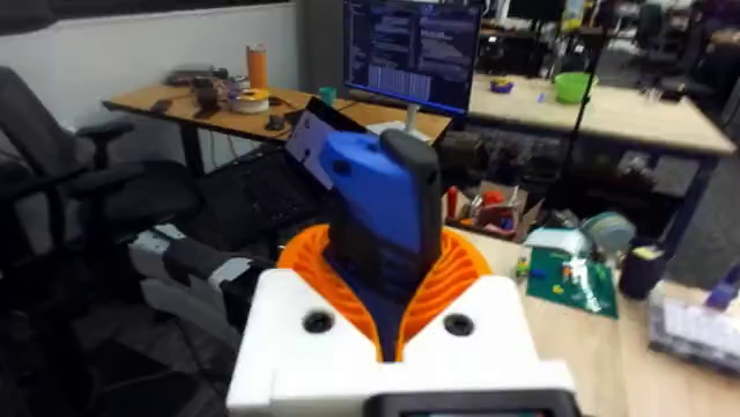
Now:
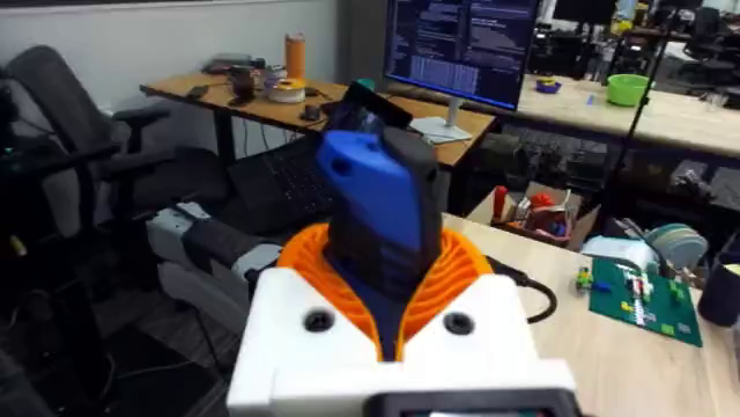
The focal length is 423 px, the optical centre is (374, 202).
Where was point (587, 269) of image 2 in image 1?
[525, 258]
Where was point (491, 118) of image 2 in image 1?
[448, 120]
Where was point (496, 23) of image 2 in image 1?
[444, 36]
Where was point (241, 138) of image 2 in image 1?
[208, 150]
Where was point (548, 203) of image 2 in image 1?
[497, 200]
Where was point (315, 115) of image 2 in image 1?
[279, 124]
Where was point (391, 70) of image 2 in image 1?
[350, 78]
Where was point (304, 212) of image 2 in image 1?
[274, 222]
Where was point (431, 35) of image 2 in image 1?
[386, 46]
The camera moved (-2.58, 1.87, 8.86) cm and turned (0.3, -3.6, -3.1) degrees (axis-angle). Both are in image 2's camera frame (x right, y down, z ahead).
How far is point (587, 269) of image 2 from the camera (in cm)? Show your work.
In image 1: (525, 258)
Lens distortion: small
Corrected for the turn = (525, 258) rotated by (-0.3, 3.6, 3.1) degrees = (552, 271)
Parallax in x = 552 - 587 = -35 px
Pixels from centre = 552 - 374 = 178 px
Depth = (focal length · move right - pixels from centre · move ahead) / parallax = (423 · (-2.58) - 178 · 8.86) / (-35) = (-1091.34 - 1577.08) / (-35) = -2668.42 / (-35) = 76.2 cm
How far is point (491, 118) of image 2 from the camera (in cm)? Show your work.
In image 1: (448, 120)
Lens distortion: small
Corrected for the turn = (448, 120) rotated by (-0.3, 3.6, 3.1) degrees = (480, 126)
Parallax in x = 480 - 491 = -11 px
Pixels from centre = 480 - 374 = 106 px
Depth = (focal length · move right - pixels from centre · move ahead) / parallax = (423 · (-2.58) - 106 · 8.86) / (-11) = (-1091.34 - 939.16) / (-11) = -2030.5 / (-11) = 184.6 cm
